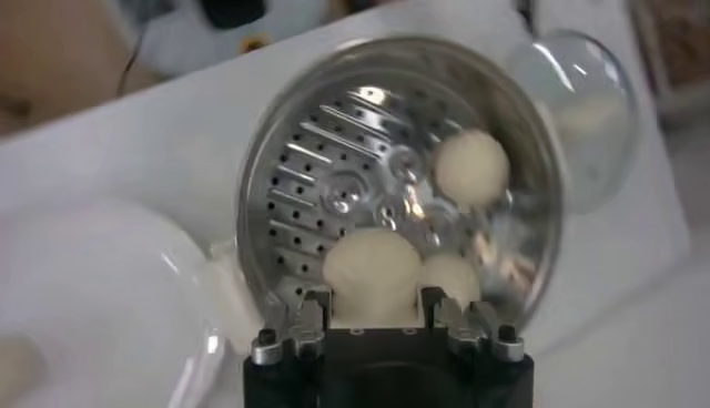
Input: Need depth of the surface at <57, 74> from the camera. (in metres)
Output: 1.018 m.
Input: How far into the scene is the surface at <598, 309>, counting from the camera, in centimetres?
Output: 63.1 cm.
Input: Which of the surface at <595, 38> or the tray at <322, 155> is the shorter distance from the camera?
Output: The tray at <322, 155>.
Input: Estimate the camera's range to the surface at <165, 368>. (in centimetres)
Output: 45.0 cm.
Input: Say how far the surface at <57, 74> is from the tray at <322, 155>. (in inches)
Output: 43.4 in.
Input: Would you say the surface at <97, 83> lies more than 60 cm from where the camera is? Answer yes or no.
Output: Yes.
